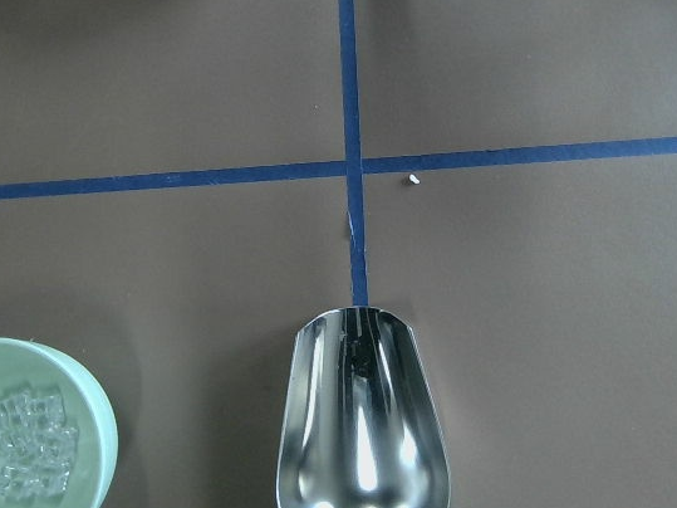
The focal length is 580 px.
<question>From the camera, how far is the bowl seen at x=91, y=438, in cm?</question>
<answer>about 38.3 centimeters</answer>
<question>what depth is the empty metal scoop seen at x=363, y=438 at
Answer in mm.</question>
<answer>about 345 millimeters</answer>
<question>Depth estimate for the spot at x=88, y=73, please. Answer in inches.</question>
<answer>about 15.6 inches</answer>
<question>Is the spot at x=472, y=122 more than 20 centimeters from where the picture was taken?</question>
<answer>yes</answer>
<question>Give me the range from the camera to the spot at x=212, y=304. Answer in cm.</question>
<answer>about 38.2 centimeters</answer>
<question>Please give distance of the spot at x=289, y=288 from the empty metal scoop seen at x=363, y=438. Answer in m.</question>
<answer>about 0.102 meters</answer>
